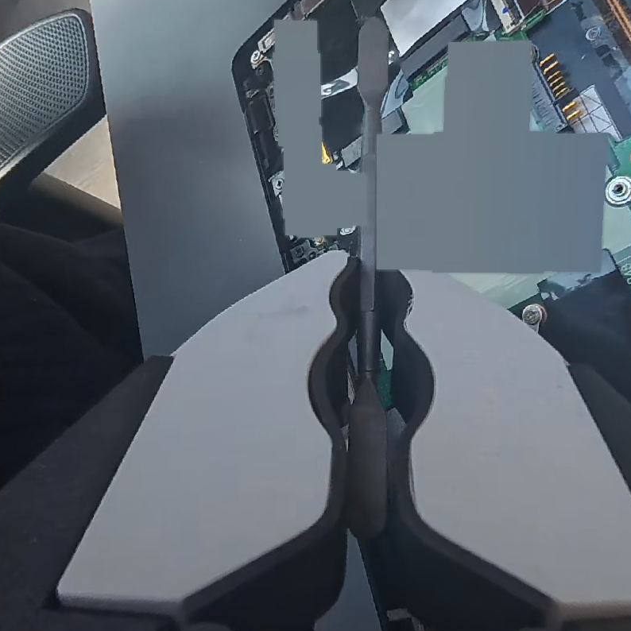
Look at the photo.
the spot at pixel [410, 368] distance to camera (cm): 9.9
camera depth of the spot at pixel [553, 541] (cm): 6.8
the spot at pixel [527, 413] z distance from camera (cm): 8.4
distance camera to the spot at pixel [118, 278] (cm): 31.7
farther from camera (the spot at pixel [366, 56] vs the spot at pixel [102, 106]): spot at pixel [102, 106]
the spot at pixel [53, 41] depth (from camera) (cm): 35.6
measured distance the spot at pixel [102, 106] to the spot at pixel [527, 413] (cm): 32.0
